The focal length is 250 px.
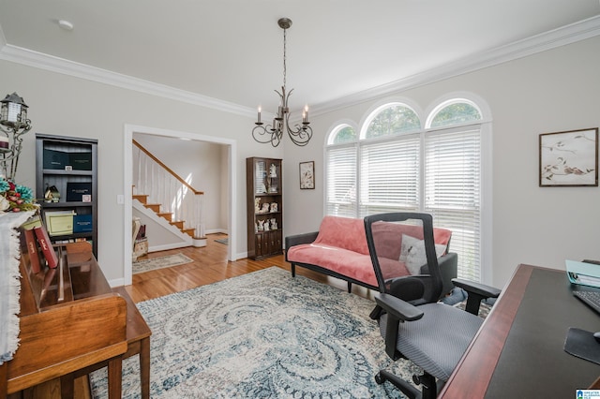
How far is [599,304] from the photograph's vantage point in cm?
112

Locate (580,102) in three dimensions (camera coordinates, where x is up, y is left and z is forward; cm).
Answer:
(91, -264, 236)

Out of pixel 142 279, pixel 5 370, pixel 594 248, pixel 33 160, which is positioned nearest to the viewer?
pixel 5 370

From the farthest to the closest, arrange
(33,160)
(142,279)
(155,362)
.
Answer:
1. (142,279)
2. (33,160)
3. (155,362)

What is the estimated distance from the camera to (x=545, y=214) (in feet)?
8.38

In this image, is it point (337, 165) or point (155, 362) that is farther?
point (337, 165)

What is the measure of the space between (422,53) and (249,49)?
1909mm

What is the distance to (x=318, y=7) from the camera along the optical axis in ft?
6.85

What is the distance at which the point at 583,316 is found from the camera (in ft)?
3.50

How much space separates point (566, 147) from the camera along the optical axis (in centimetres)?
242

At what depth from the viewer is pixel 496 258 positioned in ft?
9.31

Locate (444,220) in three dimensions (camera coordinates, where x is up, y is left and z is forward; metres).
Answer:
(-0.27, -1.84, 3.20)

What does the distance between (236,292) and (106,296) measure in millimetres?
2261

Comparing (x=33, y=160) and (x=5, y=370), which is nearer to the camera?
(x=5, y=370)

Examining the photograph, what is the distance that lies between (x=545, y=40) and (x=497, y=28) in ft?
1.87

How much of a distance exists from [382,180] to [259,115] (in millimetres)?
2271

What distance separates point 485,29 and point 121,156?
4391 mm

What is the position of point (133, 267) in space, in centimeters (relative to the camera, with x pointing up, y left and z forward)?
(-114, 279, 422)

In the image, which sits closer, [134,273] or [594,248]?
[594,248]

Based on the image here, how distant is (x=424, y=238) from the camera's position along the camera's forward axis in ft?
5.33

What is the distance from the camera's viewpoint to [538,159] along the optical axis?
2.58 metres

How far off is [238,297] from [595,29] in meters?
4.39

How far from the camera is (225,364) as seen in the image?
1844 millimetres
